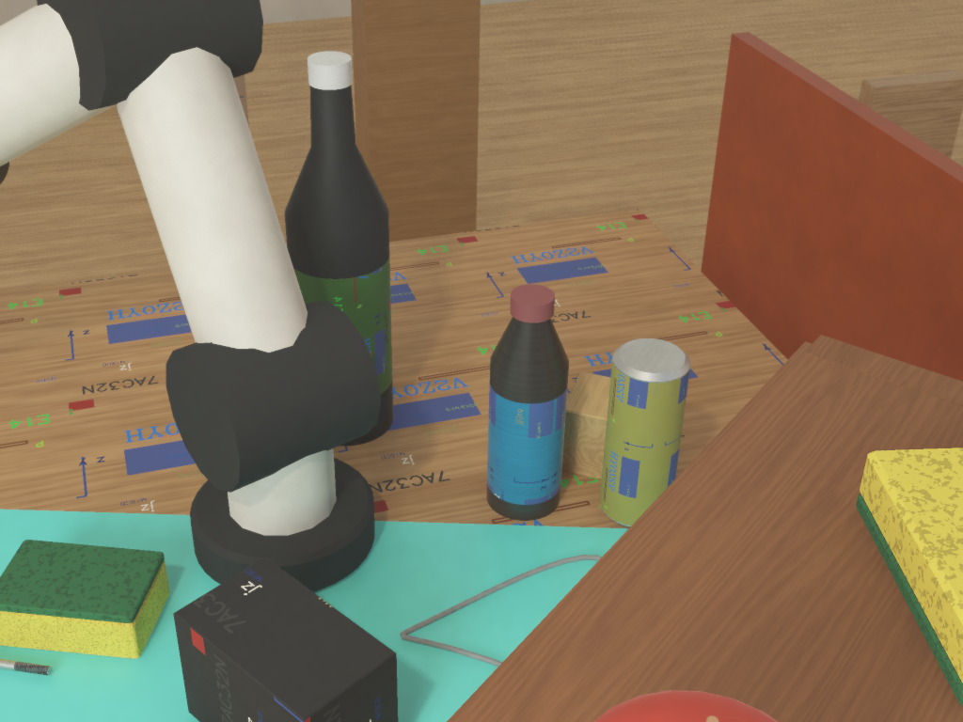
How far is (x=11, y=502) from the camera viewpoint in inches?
35.89

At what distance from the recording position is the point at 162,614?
32.13 inches

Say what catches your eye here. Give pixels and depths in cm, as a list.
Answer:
- can (642, 426): 84.6 cm

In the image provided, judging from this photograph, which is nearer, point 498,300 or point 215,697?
point 215,697

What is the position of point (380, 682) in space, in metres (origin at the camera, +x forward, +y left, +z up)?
(0.679, 0.055, -0.176)

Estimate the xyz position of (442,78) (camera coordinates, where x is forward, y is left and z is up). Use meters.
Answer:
(2.318, 0.073, 0.528)

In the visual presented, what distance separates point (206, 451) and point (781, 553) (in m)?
0.466

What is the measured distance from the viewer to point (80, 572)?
2.603 feet

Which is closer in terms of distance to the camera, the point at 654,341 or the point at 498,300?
the point at 654,341

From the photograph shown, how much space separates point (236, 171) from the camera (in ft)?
2.504

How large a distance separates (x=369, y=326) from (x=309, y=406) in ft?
0.532

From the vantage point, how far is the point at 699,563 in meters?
0.420

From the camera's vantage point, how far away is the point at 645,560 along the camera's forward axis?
420 mm

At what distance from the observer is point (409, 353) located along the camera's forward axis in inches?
43.15

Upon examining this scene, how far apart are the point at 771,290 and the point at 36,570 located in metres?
0.796

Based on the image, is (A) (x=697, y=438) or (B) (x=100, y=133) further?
(B) (x=100, y=133)

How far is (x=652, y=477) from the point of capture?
0.869 metres

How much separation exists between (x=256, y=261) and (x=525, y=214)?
7.330 ft
